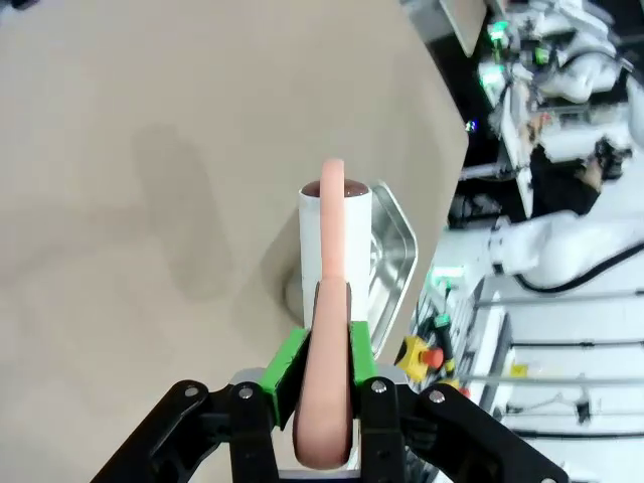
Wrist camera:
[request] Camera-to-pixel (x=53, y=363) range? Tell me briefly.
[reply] In camera coordinates, pixel (x=53, y=363) has a depth of 20.3 centimetres.
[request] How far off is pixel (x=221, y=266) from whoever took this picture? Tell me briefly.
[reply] The camera sees pixel (x=221, y=266) at a depth of 32.0 centimetres.
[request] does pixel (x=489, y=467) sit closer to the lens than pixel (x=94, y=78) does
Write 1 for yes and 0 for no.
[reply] 1
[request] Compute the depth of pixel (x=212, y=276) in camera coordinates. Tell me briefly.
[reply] From the lens, pixel (x=212, y=276) is about 31.2 centimetres away.
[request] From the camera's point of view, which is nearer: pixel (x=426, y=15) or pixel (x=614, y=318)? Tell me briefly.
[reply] The nearer to the camera, of pixel (x=426, y=15) and pixel (x=614, y=318), is pixel (x=426, y=15).
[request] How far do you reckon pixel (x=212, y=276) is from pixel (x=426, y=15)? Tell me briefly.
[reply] Straight-line distance, pixel (x=212, y=276) to pixel (x=426, y=15): 163.7 centimetres.
